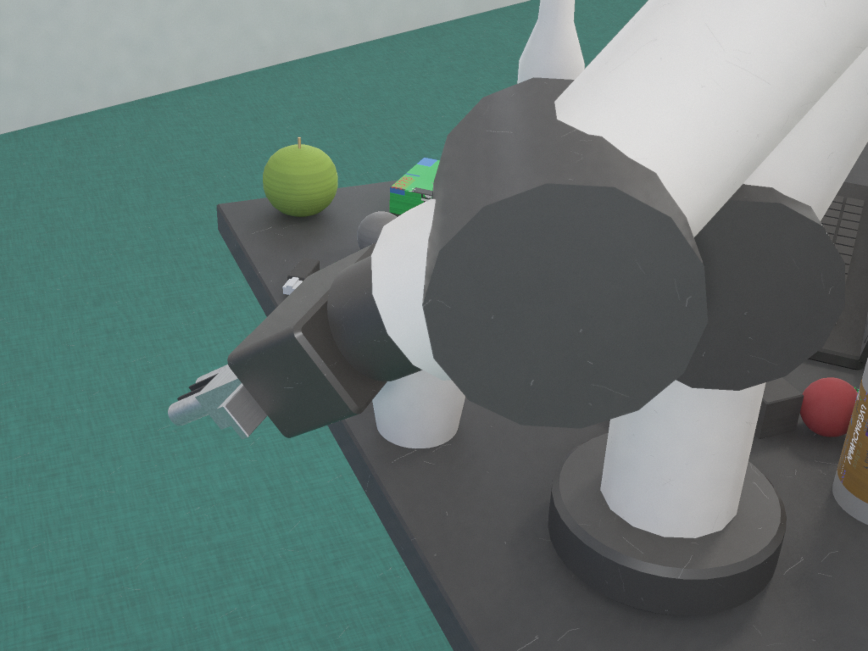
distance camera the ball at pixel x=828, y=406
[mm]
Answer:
Around 759 millimeters.
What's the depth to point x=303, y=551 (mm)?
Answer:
Around 1953 millimeters.
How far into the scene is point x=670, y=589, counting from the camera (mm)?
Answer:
Around 617 millimeters.
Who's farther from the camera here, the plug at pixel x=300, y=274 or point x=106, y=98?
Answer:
Point x=106, y=98.
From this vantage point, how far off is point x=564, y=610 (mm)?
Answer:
Around 631 millimeters.
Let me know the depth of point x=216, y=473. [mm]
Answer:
Around 2128 millimeters.
